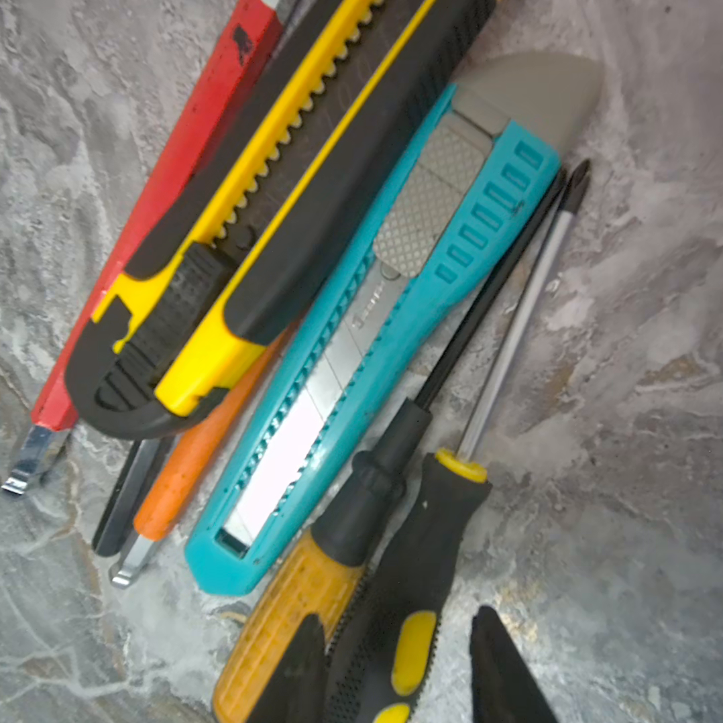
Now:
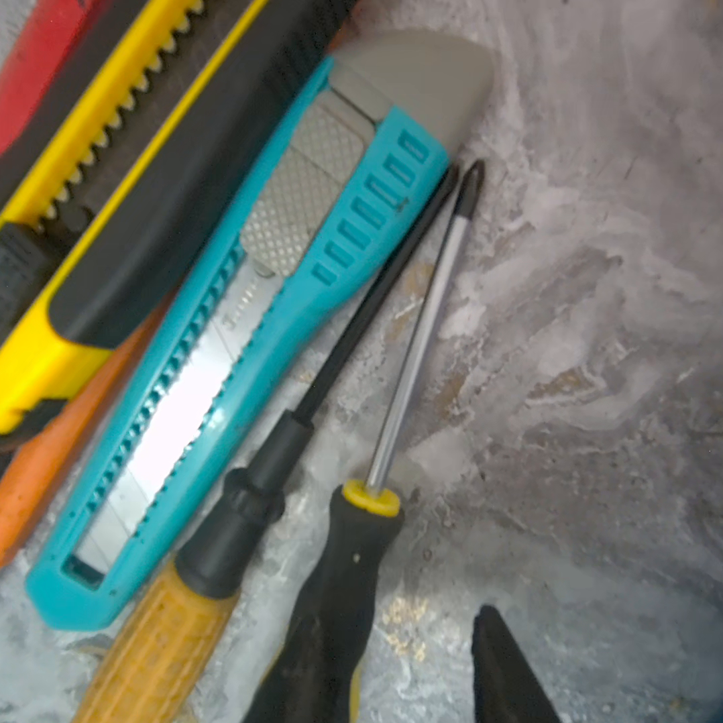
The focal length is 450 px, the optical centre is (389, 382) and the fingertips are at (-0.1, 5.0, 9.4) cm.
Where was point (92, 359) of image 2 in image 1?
[253, 354]
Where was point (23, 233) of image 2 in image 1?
[205, 249]
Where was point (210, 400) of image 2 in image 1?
[341, 390]
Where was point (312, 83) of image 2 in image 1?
[436, 109]
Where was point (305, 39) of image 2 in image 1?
[436, 70]
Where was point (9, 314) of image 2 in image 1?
[193, 317]
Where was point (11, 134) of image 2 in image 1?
[186, 172]
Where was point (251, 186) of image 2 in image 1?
[382, 201]
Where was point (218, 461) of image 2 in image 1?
[347, 444]
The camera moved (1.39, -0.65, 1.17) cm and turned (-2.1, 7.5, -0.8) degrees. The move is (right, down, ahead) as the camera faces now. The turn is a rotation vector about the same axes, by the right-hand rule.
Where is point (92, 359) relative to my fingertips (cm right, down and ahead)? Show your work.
Same point in image 1: (253, 354)
Lens distortion: small
With the camera's turn undone = (253, 354) rotated by (2.1, -7.5, 0.8) degrees = (186, 333)
Disparity in x = 186 - 92 = 94 px
Pixels from centre = 186 - 389 = -203 px
Depth = (focal length * move right - pixels from centre * move ahead) / disparity = (450 * 1.39 - (-203) * 1.17) / 94 = (625.5 - (-237.51)) / 94 = 863.01 / 94 = 9.2 cm
Right of the camera = (x - centre x) * depth / focal length = (92 - 389) * 9.2 / 450 = -6.1 cm
Down from the camera = (y - centre y) * depth / focal length = (359 - 382) * 9.2 / 450 = -0.5 cm
From the fingertips = (right, down, depth) - fingertips = (-6.1, -0.5, 9.2) - (-0.1, 5.0, 9.4) = (-6.0, -5.5, -0.2) cm
Between the fingers? no
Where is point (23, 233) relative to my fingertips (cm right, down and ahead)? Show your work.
Same point in image 1: (205, 249)
Lens distortion: small
With the camera's turn undone = (205, 249) rotated by (2.1, -7.5, 0.8) degrees = (131, 218)
Disparity in x = 131 - 23 = 108 px
Pixels from centre = 131 - 389 = -258 px
Depth = (focal length * move right - pixels from centre * move ahead) / disparity = (450 * 1.39 - (-258) * 1.17) / 108 = (625.5 - (-301.86)) / 108 = 927.36 / 108 = 8.6 cm
Right of the camera = (x - centre x) * depth / focal length = (23 - 389) * 8.6 / 450 = -7.0 cm
Down from the camera = (y - centre y) * depth / focal length = (233 - 382) * 8.6 / 450 = -2.8 cm
From the fingertips = (right, down, depth) - fingertips = (-7.0, -2.8, 8.6) - (-0.1, 5.0, 9.4) = (-6.9, -7.8, -0.8) cm
Between the fingers? no
